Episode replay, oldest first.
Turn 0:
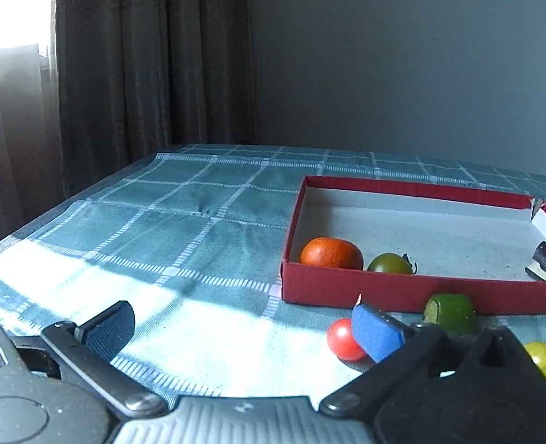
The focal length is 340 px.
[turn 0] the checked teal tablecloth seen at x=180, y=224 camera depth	35 cm
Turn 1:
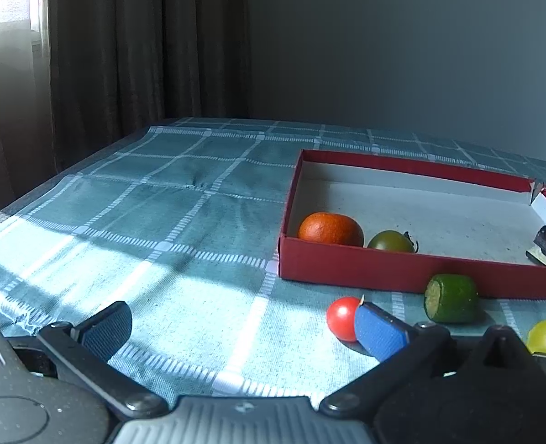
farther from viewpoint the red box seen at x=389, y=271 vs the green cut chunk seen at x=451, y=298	The red box
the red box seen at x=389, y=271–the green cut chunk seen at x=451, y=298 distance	5 cm
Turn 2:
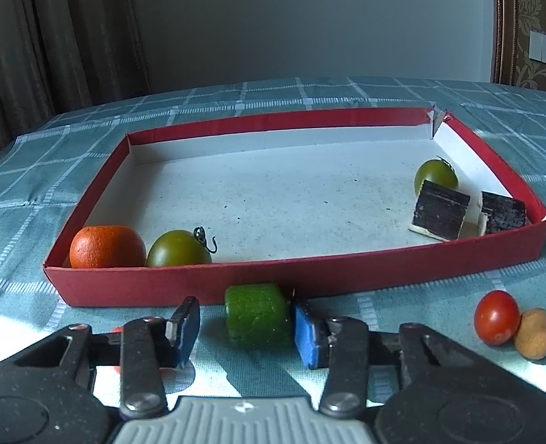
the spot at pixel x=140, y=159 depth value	32 cm
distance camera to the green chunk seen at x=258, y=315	14 cm
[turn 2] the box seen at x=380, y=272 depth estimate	17 cm
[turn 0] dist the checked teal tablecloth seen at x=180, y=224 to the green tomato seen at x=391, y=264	22 cm
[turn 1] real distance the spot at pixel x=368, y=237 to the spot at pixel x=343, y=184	11 cm
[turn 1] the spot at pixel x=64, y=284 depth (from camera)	21 cm
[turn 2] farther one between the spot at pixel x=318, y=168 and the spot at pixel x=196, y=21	The spot at pixel x=196, y=21
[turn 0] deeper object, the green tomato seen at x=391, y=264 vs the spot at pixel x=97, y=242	The spot at pixel x=97, y=242
